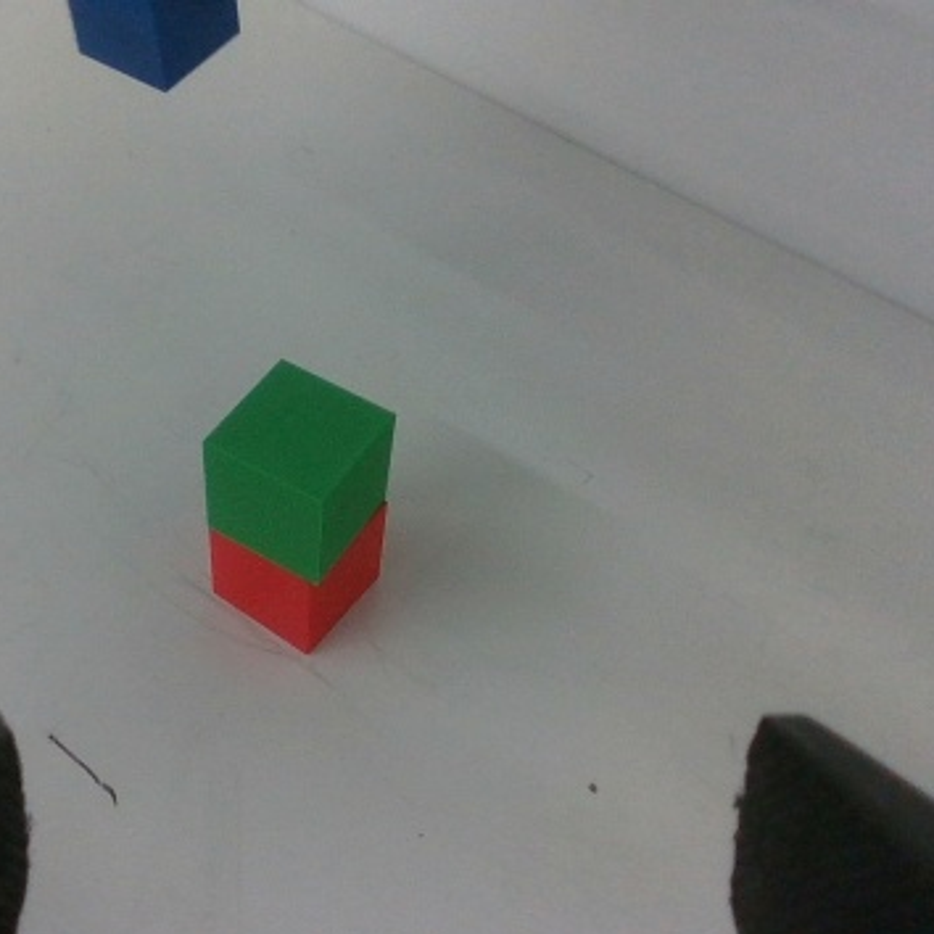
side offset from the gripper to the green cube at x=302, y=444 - Left 1.3 centimetres.
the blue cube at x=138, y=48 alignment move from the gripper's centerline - Left 8.1 centimetres, up 6.9 centimetres.
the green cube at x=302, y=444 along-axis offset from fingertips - 29.1 centimetres.
